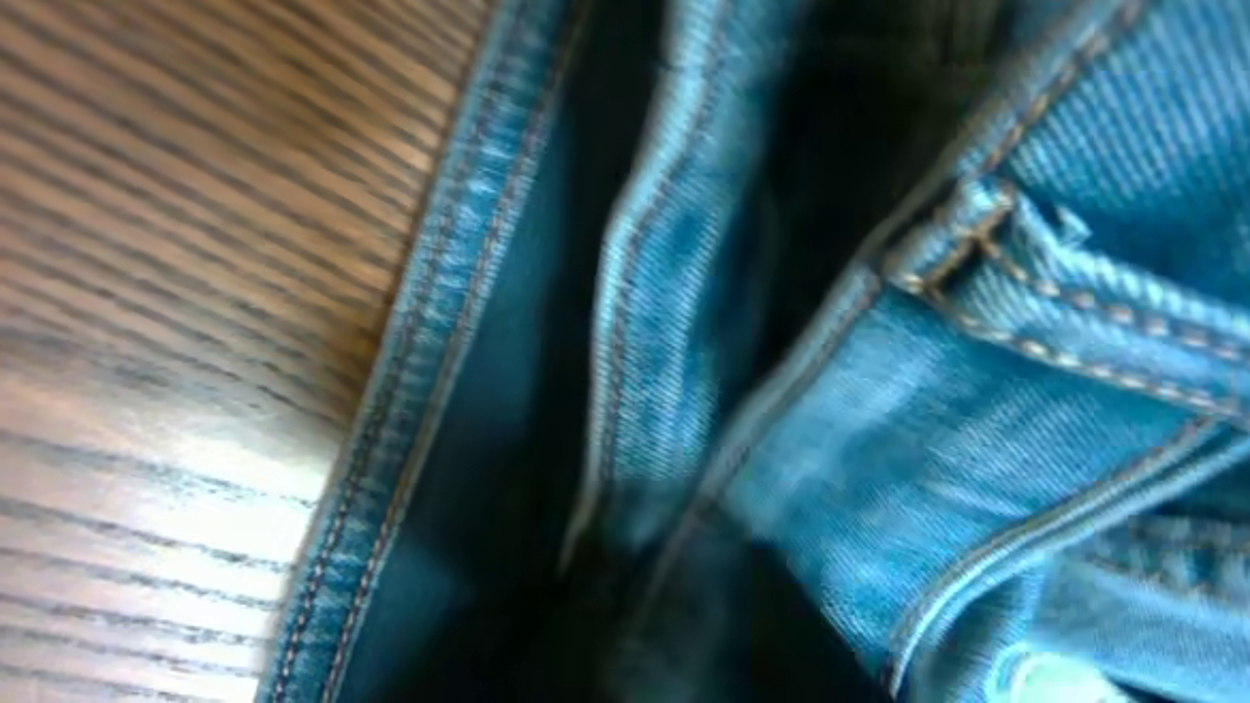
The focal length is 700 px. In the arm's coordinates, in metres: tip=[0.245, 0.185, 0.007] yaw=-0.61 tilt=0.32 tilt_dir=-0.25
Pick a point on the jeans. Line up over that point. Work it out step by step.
Jeans: at (862, 415)
Spot straight below the gripper: (679, 565)
Gap right in the image ≈ 0.023 m
Gap up in the image ≈ 0.022 m
Image right, in the arm's axes = (cos(yaw), sin(yaw)) = (cos(-0.61), sin(-0.61)) = (0.820, -0.573)
Image up, in the arm's axes = (-sin(yaw), cos(yaw)) = (0.573, 0.820)
Move = gap right * image right + gap up * image up = 0.023 * (0.820, -0.573) + 0.022 * (0.573, 0.820) = (0.031, 0.005) m
New position = tip + move = (0.245, 0.185) + (0.031, 0.005) = (0.276, 0.190) m
Distance to move = sqrt(0.031^2 + 0.005^2) = 0.031 m
Lined up to begin with (within 0.02 m)? 0.031 >= 0.02, so no
